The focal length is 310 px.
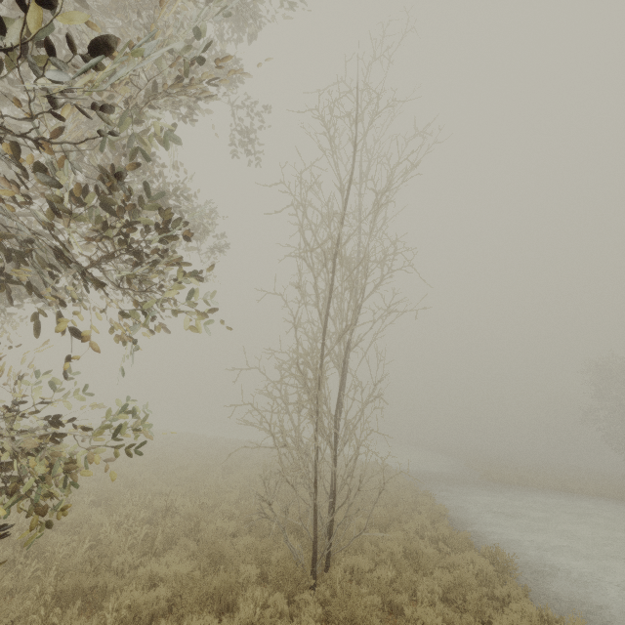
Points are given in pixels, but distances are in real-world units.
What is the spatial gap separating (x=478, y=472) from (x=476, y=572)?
27.5 metres

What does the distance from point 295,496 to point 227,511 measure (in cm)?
507

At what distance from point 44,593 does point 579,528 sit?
19.6m

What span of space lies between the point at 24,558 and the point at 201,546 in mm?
3364

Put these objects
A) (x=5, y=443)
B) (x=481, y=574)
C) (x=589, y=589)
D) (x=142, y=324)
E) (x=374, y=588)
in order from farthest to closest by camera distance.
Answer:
1. (x=589, y=589)
2. (x=481, y=574)
3. (x=374, y=588)
4. (x=5, y=443)
5. (x=142, y=324)

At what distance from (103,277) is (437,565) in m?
11.3

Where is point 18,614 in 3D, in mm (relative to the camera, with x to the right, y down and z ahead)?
(-4479, 4598, 4754)

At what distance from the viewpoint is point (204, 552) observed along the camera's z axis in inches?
280

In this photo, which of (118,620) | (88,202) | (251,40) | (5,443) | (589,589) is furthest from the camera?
(589,589)

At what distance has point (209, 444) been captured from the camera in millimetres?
27453

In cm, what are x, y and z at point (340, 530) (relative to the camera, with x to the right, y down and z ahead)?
(83, 654, 937)

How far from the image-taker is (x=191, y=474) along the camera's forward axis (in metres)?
15.3

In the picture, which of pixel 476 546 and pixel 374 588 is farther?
pixel 476 546

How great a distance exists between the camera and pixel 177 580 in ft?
19.9

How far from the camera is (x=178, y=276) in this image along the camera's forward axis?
3.82 m

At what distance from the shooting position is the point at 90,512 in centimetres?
862

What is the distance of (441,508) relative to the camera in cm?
1284

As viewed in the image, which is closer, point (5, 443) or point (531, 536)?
point (5, 443)

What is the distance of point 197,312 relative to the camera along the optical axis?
396cm

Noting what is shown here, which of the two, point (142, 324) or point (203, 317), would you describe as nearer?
point (142, 324)
